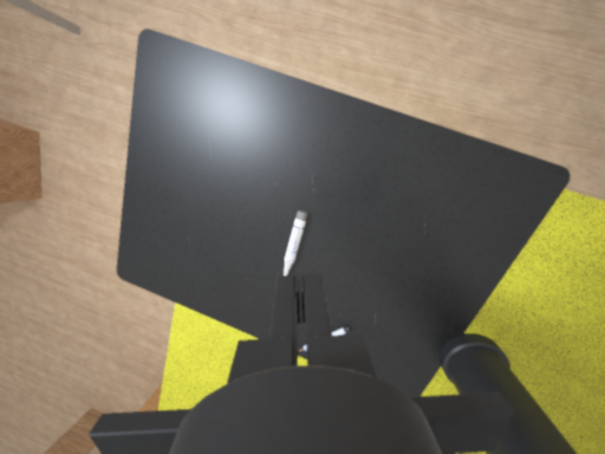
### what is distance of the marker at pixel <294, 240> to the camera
~0.358 meters

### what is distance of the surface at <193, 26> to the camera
~1.033 meters

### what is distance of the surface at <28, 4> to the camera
~0.941 meters

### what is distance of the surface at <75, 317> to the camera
~1.655 meters

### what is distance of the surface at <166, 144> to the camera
~0.372 meters

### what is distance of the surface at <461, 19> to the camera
~0.863 meters

